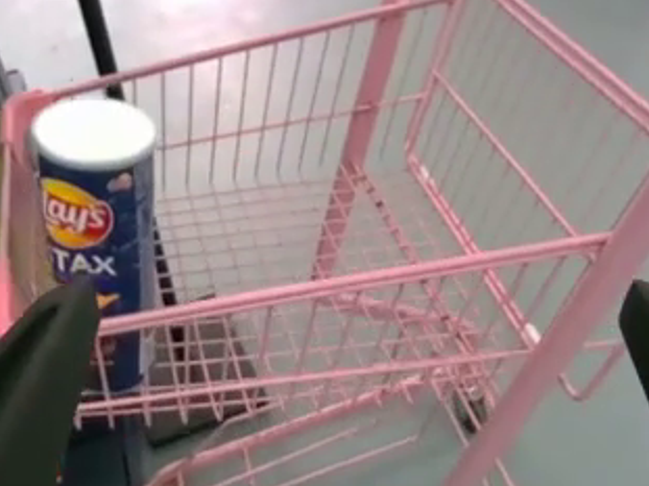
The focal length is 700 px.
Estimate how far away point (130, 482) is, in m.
1.010
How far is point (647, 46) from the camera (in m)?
2.170
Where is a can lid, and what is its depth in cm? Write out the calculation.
Pixel: (94, 134)
Edges: (32, 134), (155, 134)
Size in the image = 155 - 32 = 123 px
Real size ≈ 6.8 cm
Depth = focal length * real size / size in the image = 700 * 6.8 / 123 = 38.7 cm
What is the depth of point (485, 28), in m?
2.240
